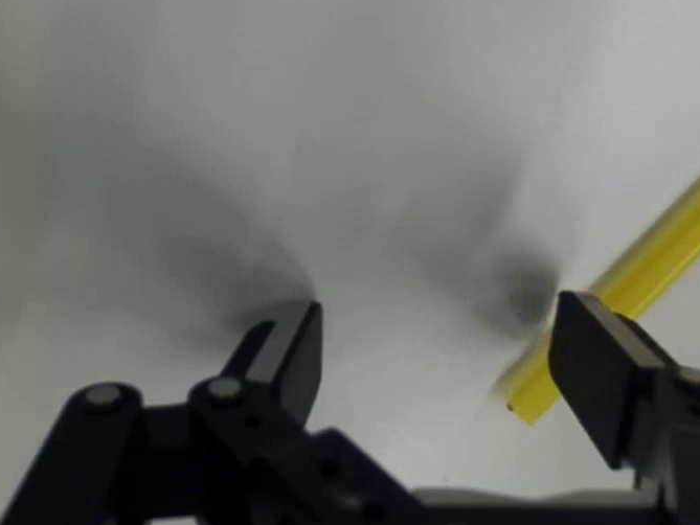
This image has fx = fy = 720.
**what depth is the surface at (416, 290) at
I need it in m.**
0.165 m.

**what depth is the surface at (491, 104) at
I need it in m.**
0.147 m.

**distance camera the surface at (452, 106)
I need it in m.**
0.146 m.

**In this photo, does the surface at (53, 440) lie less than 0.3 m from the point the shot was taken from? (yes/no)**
Yes.

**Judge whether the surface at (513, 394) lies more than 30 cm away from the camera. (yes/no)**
No.

